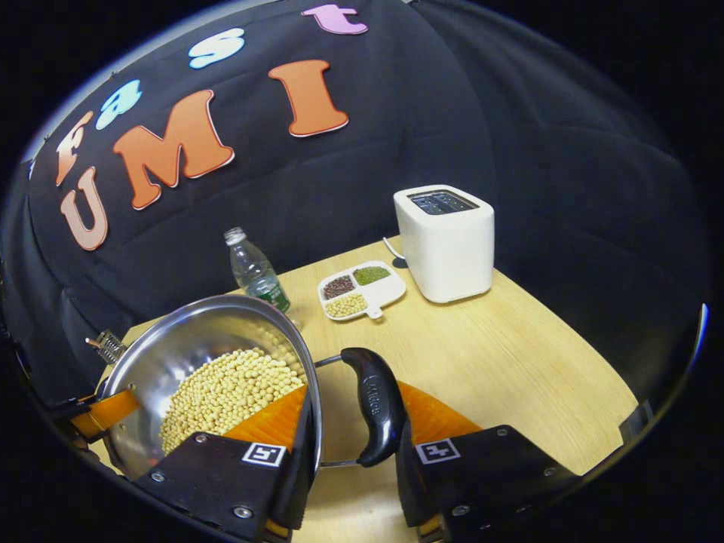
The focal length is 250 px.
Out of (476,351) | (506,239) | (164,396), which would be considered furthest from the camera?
(506,239)

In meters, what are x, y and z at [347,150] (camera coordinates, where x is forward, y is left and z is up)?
(0.563, 0.033, 0.363)

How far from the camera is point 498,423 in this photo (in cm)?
17.9

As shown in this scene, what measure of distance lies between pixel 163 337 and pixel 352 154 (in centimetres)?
61.1

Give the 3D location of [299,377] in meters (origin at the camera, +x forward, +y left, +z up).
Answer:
(0.171, 0.049, -0.096)

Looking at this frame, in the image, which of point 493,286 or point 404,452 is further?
point 493,286

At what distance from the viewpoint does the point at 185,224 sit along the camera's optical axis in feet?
1.71

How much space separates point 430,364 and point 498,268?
71.3 cm

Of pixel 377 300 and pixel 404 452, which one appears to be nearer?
pixel 404 452

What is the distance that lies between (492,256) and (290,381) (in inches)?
12.96

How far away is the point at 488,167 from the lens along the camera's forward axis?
0.64 metres

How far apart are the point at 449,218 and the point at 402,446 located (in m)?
0.30

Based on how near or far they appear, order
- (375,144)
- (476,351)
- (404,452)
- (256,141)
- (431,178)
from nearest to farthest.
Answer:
1. (404,452)
2. (476,351)
3. (256,141)
4. (375,144)
5. (431,178)

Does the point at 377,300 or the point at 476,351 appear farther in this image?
the point at 377,300

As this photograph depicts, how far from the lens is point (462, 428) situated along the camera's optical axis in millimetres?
72

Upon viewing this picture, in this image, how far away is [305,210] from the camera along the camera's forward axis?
0.62 m

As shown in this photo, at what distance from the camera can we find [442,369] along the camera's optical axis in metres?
0.27

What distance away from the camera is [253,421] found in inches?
3.09

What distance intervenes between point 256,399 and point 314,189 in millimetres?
572

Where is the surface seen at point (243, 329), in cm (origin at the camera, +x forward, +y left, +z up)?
(20.5, 11.3, -6.3)

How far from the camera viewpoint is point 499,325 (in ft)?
1.00

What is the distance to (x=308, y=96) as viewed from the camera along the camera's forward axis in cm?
45.5

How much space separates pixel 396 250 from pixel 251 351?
44.5 centimetres
